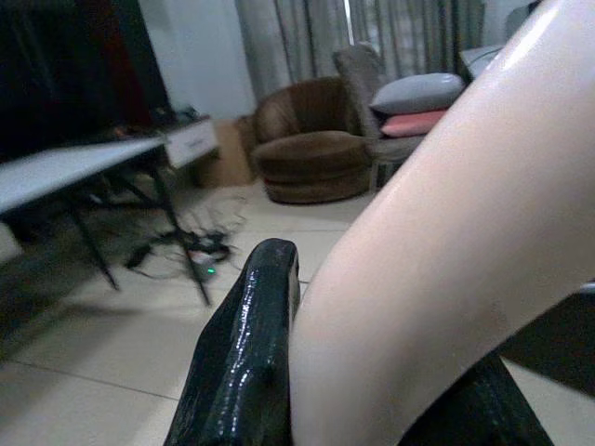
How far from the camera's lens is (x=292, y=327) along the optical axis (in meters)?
0.065

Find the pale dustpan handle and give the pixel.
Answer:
(446, 270)

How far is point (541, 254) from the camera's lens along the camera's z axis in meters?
0.057

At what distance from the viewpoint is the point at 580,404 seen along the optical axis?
2.703 feet

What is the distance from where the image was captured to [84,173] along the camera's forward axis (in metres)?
0.929

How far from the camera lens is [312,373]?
59mm

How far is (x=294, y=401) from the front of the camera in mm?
60

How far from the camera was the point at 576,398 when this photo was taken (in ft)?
2.738
